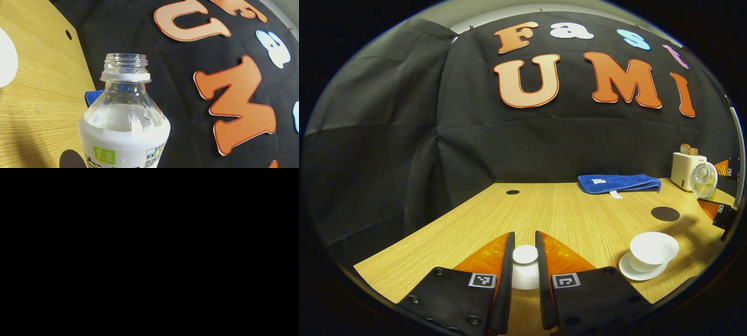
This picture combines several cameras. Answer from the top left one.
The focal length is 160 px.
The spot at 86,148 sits 8 cm from the camera.
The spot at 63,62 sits 44 cm from the camera.
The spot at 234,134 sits 50 cm from the camera.
